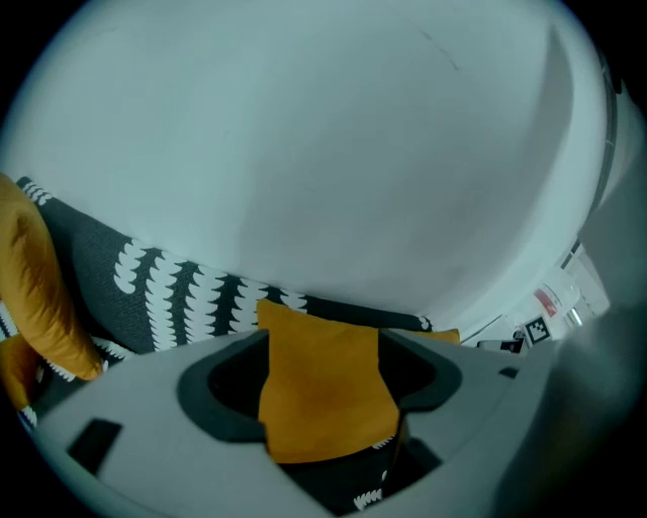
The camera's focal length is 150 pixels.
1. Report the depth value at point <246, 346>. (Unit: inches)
The depth is 2.4 in.
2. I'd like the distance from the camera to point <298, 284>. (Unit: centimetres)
Roughly 24.1 cm.
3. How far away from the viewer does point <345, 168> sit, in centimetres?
I'd say 13.6 cm.
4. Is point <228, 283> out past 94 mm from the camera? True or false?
True.
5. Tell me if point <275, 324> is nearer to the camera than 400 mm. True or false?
True.
